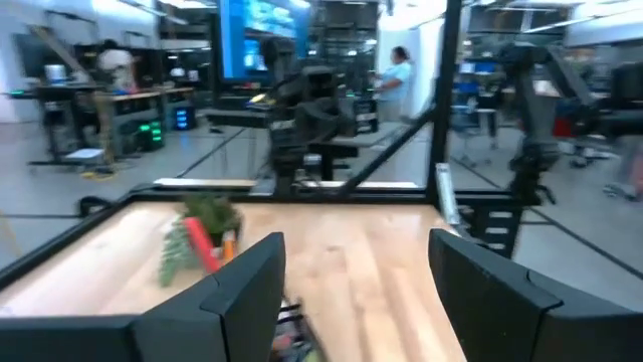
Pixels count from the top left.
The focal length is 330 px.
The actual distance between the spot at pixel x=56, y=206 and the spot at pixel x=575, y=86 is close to 357.7 centimetres.
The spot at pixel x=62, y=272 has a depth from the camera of 49.1 centimetres.
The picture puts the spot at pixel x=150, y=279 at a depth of 48.3 centimetres.
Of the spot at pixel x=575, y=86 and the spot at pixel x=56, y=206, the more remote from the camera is the spot at pixel x=56, y=206.
